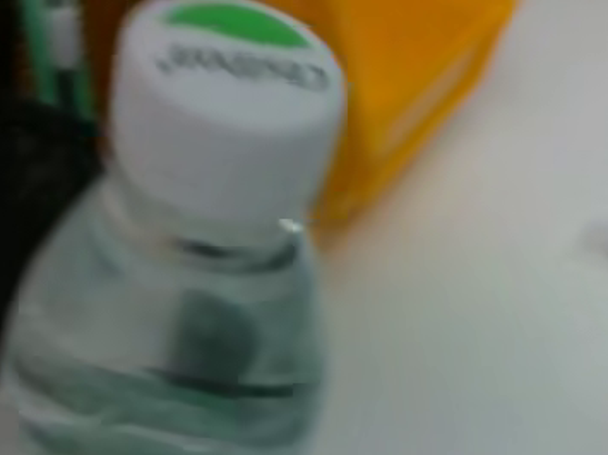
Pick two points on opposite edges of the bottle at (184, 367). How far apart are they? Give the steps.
Actual size ≈ 5.7 cm
Edges: (14, 311), (317, 411)
Apparent size = √((317 - 14)² + (411 - 311)²) = 319 px
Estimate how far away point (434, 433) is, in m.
0.348
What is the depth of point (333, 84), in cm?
15.3
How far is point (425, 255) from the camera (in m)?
0.406
